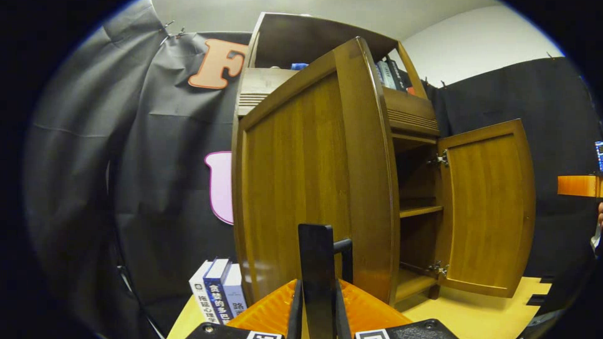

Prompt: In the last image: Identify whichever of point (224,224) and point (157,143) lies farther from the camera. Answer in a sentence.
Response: Of point (224,224) and point (157,143), the one sitting further away is point (224,224).

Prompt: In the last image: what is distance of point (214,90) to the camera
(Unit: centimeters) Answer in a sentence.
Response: The camera is separated from point (214,90) by 69.5 cm.

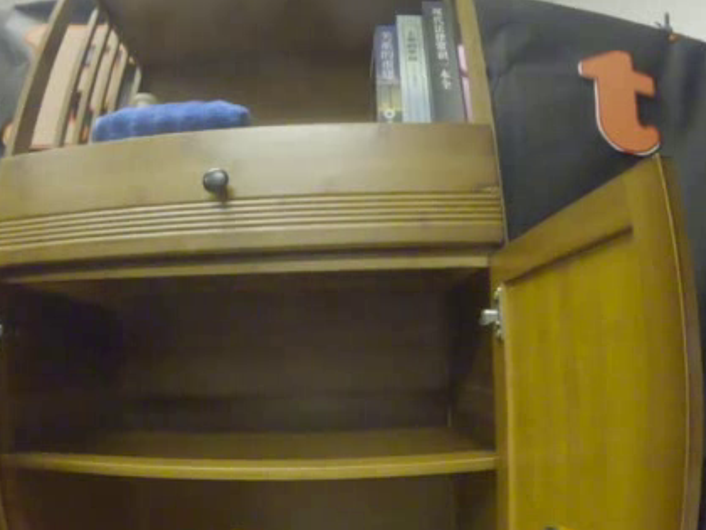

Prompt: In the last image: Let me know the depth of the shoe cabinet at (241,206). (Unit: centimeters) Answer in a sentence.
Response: The depth at the shoe cabinet at (241,206) is 52.0 cm.

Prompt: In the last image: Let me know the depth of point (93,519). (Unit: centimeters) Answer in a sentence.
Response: The camera is separated from point (93,519) by 61.3 cm.

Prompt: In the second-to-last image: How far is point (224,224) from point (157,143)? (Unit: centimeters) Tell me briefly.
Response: Straight-line distance, point (224,224) to point (157,143): 40.7 cm.

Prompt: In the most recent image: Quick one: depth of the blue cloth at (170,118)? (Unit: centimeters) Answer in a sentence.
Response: Looking through the camera, the blue cloth at (170,118) is about 57.1 cm away.

